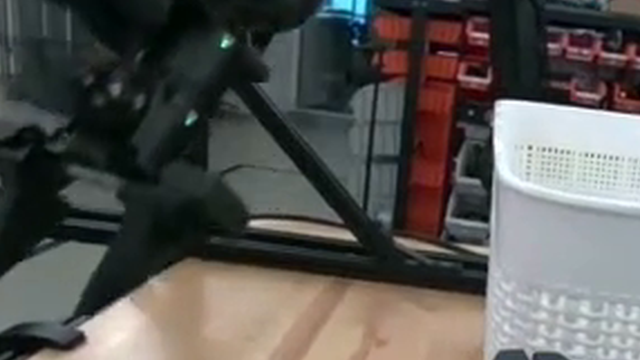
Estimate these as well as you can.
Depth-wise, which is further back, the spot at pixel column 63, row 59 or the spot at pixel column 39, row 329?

spot at pixel column 39, row 329

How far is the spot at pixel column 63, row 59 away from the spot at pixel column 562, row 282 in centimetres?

35.0

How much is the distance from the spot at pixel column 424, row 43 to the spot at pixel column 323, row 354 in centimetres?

209.9

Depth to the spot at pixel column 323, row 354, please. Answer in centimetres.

56.9

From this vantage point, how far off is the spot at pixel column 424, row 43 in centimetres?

254.6

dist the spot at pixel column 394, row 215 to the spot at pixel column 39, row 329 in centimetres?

214.7

